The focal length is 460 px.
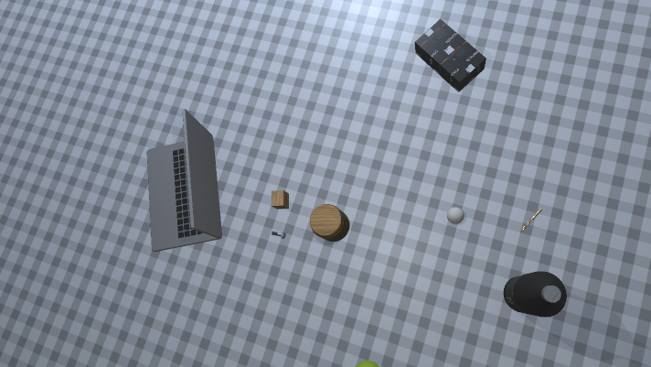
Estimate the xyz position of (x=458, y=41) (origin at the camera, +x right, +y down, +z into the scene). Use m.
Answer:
(0.355, -0.378, 1.220)

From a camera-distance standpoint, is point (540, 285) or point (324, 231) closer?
point (540, 285)

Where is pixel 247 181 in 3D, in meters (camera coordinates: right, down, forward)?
(-0.222, -0.005, 1.340)

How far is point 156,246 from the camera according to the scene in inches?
52.96

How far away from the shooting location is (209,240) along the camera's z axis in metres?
1.313

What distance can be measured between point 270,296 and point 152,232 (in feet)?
1.304

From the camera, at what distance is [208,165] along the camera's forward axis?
130.4 cm

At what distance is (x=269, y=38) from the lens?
56.41 inches

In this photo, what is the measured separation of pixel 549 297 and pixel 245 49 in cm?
109.4

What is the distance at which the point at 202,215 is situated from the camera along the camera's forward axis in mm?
1194

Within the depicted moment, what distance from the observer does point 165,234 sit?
1.348 meters

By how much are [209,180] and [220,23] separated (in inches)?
20.94

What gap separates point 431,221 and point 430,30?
51.5cm

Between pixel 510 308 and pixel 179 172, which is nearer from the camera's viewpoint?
pixel 510 308

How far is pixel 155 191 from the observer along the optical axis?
1387 mm

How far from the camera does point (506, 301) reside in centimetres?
108.1

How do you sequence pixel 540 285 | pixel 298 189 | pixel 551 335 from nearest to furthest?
1. pixel 540 285
2. pixel 551 335
3. pixel 298 189
